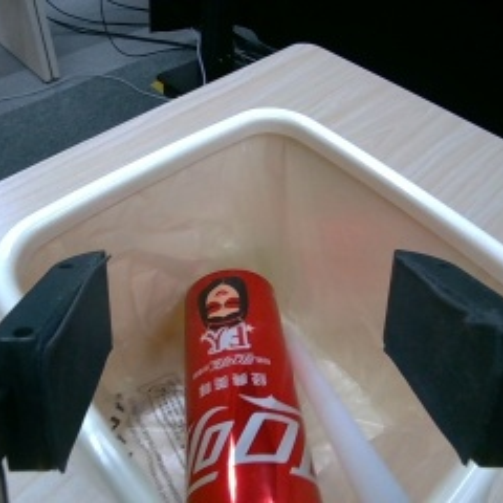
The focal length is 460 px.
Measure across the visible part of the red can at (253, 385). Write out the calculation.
True size ≈ 5.2 cm
Opposite edges: (185, 387), (294, 385)
Size in pixels = sqrt((294 - 185)^2 + (387 - 385)^2) = 109 px
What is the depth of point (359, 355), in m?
0.266
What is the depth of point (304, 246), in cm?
25.6
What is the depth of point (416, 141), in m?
0.454
